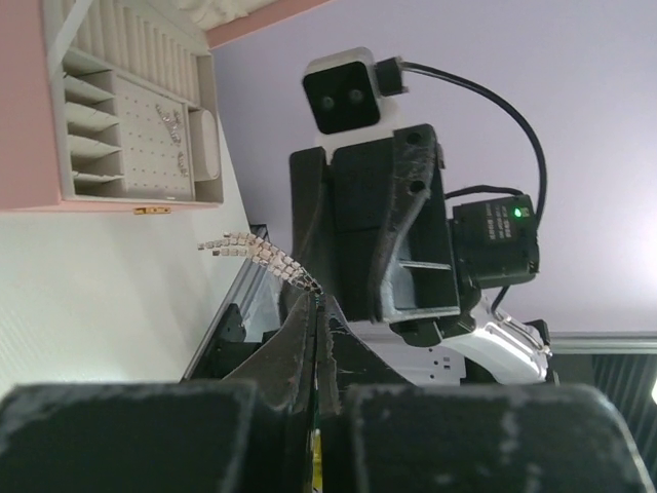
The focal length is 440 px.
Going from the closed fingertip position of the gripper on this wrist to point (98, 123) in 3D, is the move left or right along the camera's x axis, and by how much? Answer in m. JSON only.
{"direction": "left", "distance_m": 0.162}

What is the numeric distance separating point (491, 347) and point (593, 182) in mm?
450

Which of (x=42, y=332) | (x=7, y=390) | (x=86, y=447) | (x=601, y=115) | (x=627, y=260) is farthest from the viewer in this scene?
(x=627, y=260)

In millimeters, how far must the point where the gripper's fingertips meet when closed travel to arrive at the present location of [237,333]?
563

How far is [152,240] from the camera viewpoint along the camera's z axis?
19.55 inches

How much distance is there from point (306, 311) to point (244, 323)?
62.5 cm

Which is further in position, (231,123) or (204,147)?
(231,123)

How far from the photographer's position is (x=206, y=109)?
1.579 feet

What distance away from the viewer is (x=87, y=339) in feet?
1.28

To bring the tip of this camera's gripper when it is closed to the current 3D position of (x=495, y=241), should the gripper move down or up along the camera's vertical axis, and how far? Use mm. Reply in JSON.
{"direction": "up", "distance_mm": 21}

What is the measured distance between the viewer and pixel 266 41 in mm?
676

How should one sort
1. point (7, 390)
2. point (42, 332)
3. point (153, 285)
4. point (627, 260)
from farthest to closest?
1. point (627, 260)
2. point (153, 285)
3. point (42, 332)
4. point (7, 390)

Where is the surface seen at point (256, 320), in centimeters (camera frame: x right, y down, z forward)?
(-12.8, 13.1, 77.4)

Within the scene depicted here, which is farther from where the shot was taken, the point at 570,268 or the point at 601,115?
the point at 570,268

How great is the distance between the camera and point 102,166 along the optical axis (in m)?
0.32

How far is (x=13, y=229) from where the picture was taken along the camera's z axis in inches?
12.72

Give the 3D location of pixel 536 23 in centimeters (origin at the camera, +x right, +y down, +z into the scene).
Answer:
(29.1, -31.3, 61.8)

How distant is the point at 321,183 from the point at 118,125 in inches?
7.38

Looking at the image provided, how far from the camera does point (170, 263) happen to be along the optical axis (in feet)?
1.75

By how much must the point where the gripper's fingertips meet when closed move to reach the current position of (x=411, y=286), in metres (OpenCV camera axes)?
(0.042, 0.000, 0.054)

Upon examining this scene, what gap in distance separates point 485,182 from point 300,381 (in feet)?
2.43

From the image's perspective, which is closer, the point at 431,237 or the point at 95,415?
the point at 95,415

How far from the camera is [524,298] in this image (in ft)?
2.86

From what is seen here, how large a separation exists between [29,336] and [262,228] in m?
0.54

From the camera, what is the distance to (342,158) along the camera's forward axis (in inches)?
10.18

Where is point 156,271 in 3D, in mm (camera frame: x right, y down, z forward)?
(-197, 29, 500)

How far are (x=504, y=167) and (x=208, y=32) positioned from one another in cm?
50.6
